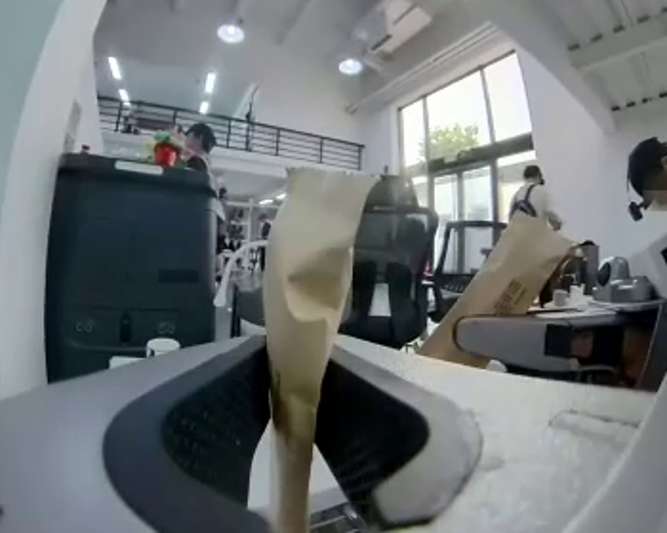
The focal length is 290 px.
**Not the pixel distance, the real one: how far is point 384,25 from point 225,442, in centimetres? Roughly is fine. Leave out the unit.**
606

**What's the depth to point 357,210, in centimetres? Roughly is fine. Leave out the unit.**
8

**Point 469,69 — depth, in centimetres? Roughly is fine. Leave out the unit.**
475

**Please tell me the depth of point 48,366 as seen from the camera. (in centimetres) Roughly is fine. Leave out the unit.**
58

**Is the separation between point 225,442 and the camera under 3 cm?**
No

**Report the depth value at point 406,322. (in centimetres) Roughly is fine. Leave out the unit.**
145

